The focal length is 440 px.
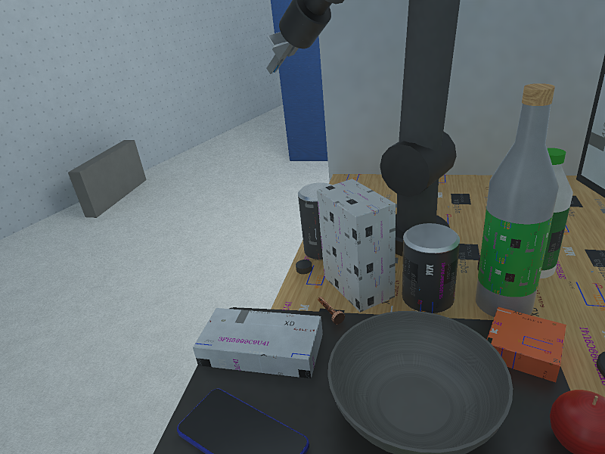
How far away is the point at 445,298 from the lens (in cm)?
60.3

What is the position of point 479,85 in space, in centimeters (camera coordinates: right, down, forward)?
(36.6, -29.2, 90.6)

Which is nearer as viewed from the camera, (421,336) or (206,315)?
(421,336)

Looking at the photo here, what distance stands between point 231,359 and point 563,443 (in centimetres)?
36.6

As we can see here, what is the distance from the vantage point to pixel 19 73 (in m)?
2.368

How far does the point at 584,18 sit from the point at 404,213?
508 millimetres

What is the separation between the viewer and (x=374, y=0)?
0.874 metres

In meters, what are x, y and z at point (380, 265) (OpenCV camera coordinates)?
(0.109, 0.054, 0.613)

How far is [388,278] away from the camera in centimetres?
63.2

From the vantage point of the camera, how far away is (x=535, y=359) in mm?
498

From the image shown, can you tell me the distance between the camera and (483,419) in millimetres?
445

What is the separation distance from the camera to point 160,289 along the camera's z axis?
74.24 inches

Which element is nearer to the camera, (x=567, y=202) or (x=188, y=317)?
(x=567, y=202)

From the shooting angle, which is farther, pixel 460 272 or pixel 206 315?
pixel 206 315

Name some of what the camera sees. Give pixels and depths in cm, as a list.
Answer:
- box (260, 342): 55.3 cm
- bolt (335, 315): 60.7 cm
- cap (303, 266): 73.1 cm
- bowl (420, 384): 51.0 cm

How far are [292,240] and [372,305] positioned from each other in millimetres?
1502

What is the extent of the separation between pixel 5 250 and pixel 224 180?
127.8 centimetres

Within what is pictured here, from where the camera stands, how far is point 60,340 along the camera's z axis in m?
1.660
